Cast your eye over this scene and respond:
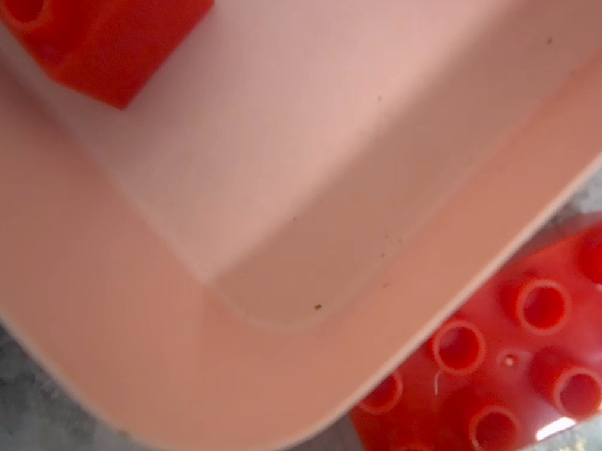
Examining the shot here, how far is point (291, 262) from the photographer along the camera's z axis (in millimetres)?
93

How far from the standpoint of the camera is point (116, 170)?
0.101 meters

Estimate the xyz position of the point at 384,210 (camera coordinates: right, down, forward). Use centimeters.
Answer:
(1.9, -0.3, 8.9)

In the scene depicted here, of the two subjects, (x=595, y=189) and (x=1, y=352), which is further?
(x=1, y=352)

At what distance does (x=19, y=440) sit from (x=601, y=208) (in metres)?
0.151

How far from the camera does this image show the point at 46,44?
84mm

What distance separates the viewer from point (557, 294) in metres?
0.064

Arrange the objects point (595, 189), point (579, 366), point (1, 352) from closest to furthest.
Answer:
point (579, 366), point (595, 189), point (1, 352)

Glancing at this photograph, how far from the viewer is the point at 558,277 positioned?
2.62 inches

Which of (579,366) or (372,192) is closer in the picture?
(579,366)

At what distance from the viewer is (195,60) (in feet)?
0.325

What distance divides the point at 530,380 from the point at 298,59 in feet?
0.260

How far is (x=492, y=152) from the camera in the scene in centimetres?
8.4

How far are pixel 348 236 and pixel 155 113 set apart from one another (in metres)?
0.050

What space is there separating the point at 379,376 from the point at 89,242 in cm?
5.9

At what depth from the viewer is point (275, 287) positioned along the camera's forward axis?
0.093 metres

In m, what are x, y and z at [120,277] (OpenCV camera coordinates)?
(-0.032, 0.010, 0.079)

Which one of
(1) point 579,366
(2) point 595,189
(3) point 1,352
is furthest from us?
(3) point 1,352

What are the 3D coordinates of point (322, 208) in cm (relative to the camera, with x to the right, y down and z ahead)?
(0.5, -0.3, 9.2)

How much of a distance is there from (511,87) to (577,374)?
57mm

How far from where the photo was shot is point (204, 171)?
98mm

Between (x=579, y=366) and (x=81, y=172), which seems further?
(x=81, y=172)
